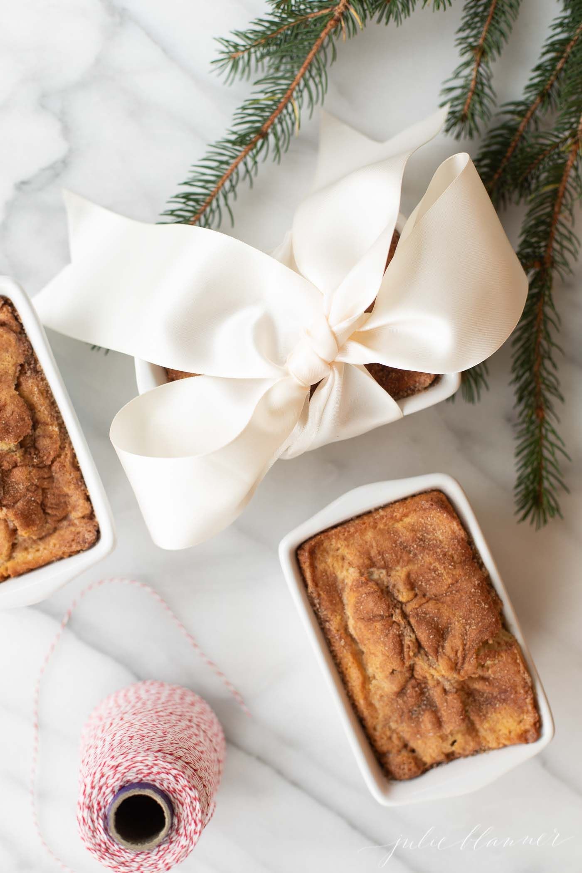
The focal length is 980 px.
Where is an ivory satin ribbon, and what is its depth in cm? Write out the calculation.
Pixel: (285, 319)
Opposite edges: (111, 428), (495, 218)
Span in pixels = √((495 − 111)² + (428 − 218)²) = 438 px
True span ≈ 18.1 cm
Depth = focal length × true span / span in pixels = 980 × 18.1 / 438 = 40.5 cm
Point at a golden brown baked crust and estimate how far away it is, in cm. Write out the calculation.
Pixel: (418, 635)
Opposite edges: (363, 517), (473, 753)
Span in pixels = √((473 − 363)² + (753 − 517)²) = 260 px
True span ≈ 11.4 cm
Depth = focal length × true span / span in pixels = 980 × 11.4 / 260 = 43.0 cm
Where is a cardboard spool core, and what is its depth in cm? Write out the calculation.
Pixel: (139, 816)
Opposite edges: (126, 848), (154, 785)
Span in pixels = √((154 − 126)² + (848 − 785)²) = 69 px
True span ≈ 3.0 cm
Depth = focal length × true span / span in pixels = 980 × 3.0 / 69 = 42.6 cm
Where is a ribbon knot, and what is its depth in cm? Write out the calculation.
Pixel: (313, 353)
Opposite edges: (300, 384), (327, 320)
Span in pixels = √((327 − 300)² + (384 − 320)²) = 69 px
True span ≈ 2.8 cm
Depth = focal length × true span / span in pixels = 980 × 2.8 / 69 = 39.8 cm
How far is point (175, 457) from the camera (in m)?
0.410
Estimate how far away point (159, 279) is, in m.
0.414
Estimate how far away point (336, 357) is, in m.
0.402
